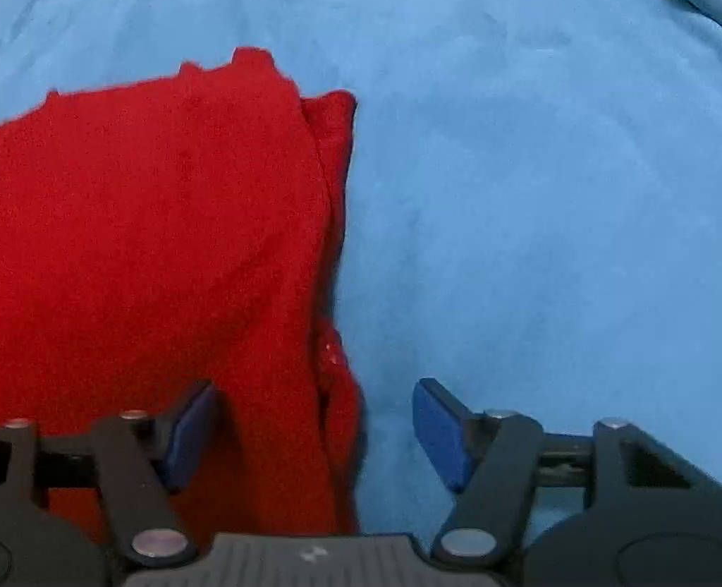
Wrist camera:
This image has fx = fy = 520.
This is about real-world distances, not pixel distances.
The estimated distance from the spot at x=314, y=468 to the spot at x=697, y=535 is eighty-six millimetres.
The estimated distance from the spot at x=594, y=180 to the spot at x=536, y=87 is sixty-four millimetres.
The estimated distance from the spot at x=315, y=442 to the spot at x=596, y=231 is one hundred nine millimetres.
In camera coordinates, the spot at x=594, y=180 has a depth of one hundred seventy millimetres.
The spot at x=596, y=231 sits one hundred fifty-seven millimetres from the camera.
Of the spot at x=536, y=87 and the spot at x=697, y=535, nearest the camera position is the spot at x=697, y=535.
